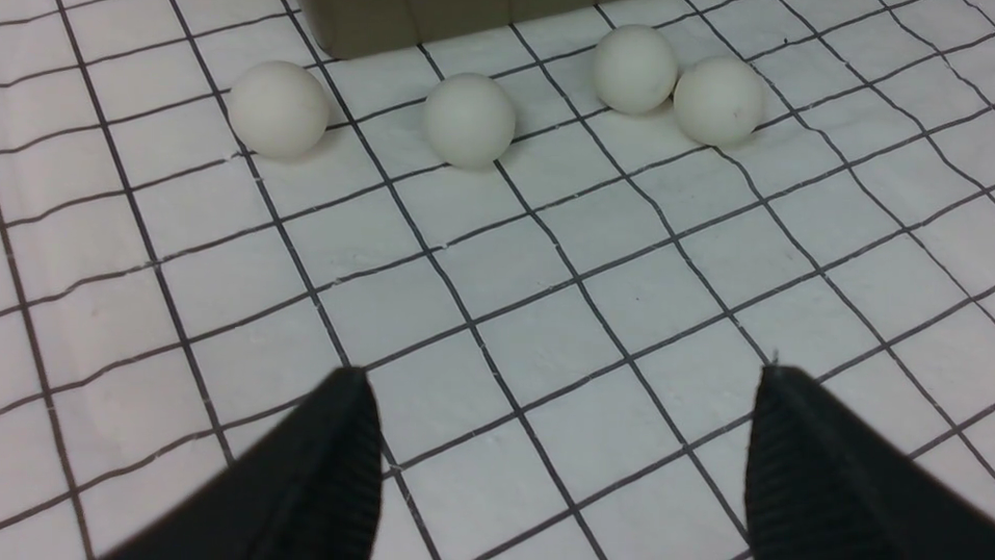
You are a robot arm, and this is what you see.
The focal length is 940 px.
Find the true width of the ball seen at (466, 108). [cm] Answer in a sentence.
The estimated width of the ball seen at (466, 108) is 3.9 centimetres.
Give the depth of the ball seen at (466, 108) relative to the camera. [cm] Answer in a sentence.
Looking through the camera, the ball seen at (466, 108) is about 39.7 centimetres away.
